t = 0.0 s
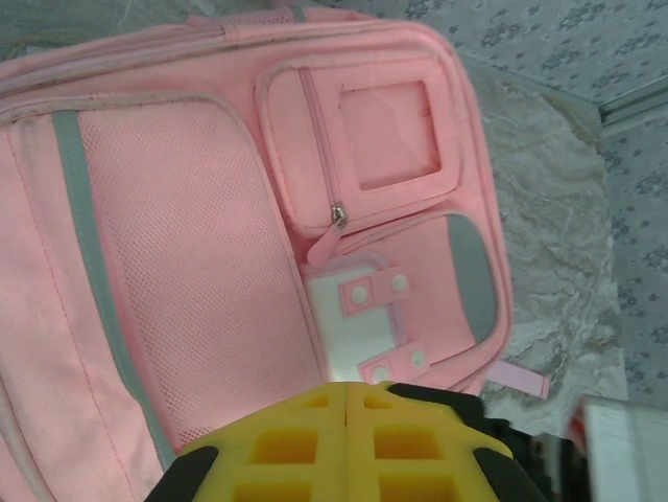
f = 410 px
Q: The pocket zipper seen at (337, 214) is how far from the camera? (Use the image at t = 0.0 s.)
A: 28.5 centimeters
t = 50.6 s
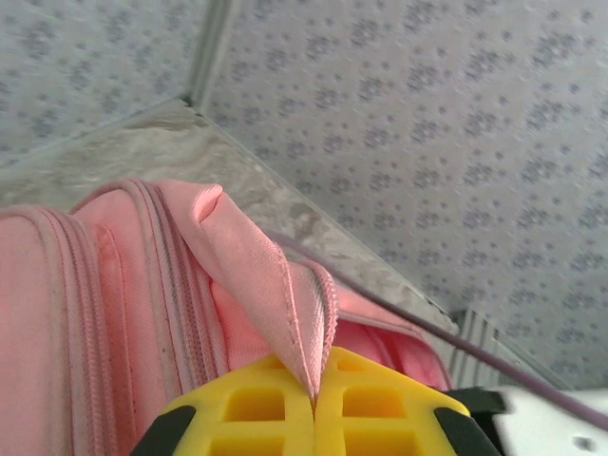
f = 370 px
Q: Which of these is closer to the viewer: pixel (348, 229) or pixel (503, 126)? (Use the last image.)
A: Pixel (503, 126)
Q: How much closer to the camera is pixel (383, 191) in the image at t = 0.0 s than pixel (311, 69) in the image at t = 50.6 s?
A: 35.1 centimeters
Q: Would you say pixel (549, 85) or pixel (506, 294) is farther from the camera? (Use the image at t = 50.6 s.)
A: Pixel (506, 294)
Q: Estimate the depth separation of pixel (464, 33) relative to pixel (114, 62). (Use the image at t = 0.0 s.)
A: 27.1 centimeters
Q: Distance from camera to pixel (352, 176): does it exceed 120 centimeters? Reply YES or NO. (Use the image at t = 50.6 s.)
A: NO
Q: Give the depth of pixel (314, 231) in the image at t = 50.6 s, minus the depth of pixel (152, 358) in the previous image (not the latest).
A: 48.5 centimeters
